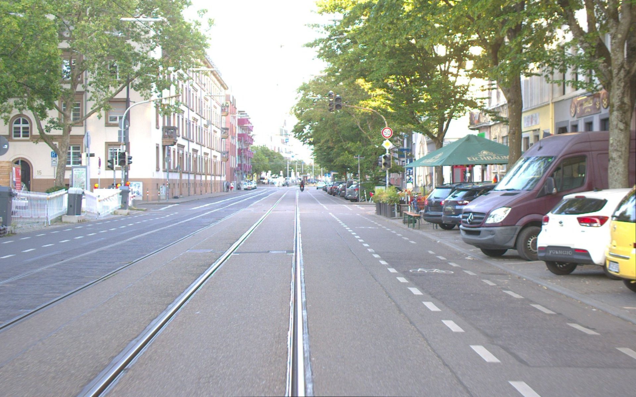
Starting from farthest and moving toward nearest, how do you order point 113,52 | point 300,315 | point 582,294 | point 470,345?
1. point 113,52
2. point 582,294
3. point 300,315
4. point 470,345

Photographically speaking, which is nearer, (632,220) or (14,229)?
(632,220)

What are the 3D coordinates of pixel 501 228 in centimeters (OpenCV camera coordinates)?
(370, 68, 2270)

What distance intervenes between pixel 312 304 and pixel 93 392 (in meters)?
5.88

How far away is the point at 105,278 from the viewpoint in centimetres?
1821

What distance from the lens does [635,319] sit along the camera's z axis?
1326 cm

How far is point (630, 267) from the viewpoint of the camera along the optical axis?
14996 millimetres

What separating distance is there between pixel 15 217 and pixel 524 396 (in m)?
27.8

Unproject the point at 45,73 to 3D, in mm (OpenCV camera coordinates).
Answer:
(-10974, -4882, 46096)

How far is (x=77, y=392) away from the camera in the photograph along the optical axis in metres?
8.36

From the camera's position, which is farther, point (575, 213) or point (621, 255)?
point (575, 213)

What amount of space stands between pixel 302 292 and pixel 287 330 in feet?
14.1

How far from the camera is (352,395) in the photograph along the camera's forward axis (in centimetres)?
815

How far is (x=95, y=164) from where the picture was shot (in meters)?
67.7

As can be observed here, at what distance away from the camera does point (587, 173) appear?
23420 mm

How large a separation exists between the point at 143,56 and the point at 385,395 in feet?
226

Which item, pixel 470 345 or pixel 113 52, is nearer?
pixel 470 345

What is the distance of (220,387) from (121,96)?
71.5 m

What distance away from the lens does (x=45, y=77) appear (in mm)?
43794

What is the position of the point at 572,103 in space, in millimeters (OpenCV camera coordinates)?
(10205, -3588, 45056)

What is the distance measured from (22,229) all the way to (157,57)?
43.4m

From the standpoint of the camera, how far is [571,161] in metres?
22.9

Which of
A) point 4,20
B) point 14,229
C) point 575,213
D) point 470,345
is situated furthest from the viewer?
point 4,20
